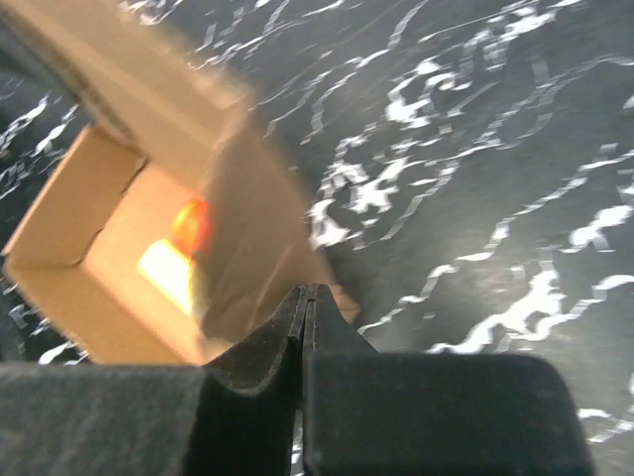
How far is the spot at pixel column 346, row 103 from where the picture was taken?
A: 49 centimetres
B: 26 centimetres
B: 26 centimetres
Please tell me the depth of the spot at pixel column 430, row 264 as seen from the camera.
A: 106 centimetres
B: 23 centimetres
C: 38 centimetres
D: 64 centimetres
B: 23 centimetres
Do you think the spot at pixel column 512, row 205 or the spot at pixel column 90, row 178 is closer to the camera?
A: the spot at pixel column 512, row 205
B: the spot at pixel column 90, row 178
A: the spot at pixel column 512, row 205
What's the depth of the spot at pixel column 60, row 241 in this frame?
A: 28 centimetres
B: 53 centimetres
A: 28 centimetres
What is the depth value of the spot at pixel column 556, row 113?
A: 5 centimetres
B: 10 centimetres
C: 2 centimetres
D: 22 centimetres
D: 22 centimetres
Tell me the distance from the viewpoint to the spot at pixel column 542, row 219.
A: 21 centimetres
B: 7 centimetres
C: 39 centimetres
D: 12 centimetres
A: 21 centimetres
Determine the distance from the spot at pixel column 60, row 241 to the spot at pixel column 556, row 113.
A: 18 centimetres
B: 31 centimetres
B: 31 centimetres
